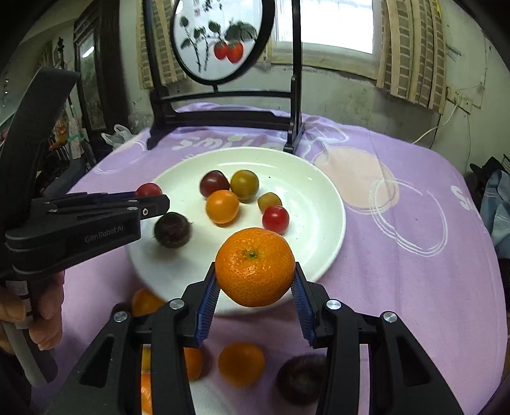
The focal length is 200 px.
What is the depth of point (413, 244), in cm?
18.8
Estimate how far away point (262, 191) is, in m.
0.267
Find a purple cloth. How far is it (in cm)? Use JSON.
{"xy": [417, 254], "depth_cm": 17.9}
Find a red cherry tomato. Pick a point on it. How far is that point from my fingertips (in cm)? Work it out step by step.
Where the fingertips would meet: pixel (257, 271), depth ~ 12.9 cm
Red cherry tomato: pixel (275, 218), depth ~ 20.0 cm
Ahead = object depth - fingertip depth = 20.0 - 12.9 = 7.1 cm
Right of the fingertips ~ 1.8 cm
Down from the fingertips ~ -3.6 cm
Distance = sqrt(ahead**2 + right**2 + down**2) = sqrt(7.1**2 + 1.8**2 + (-3.6)**2) = 8.2 cm
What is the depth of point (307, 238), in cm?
20.8
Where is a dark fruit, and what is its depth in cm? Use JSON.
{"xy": [172, 228], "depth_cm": 19.9}
